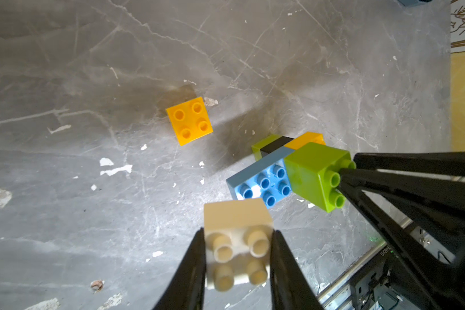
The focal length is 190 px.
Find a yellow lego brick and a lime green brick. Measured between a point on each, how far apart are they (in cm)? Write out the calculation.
Yellow lego brick: at (188, 114), depth ≈ 16.2 cm
Lime green brick: at (314, 163), depth ≈ 13.5 cm
Gap in the image plane ≈ 10.1 cm
Depth gap = 16.2 - 13.5 = 2.7 cm
Total distance = √(gap in the image plane² + depth gap²) = √(10.1² + 2.7²) = 10.5 cm
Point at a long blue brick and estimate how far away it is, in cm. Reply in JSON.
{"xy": [264, 173], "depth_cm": 15.7}
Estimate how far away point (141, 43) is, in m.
0.161
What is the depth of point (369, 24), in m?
0.269
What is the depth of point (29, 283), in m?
0.148
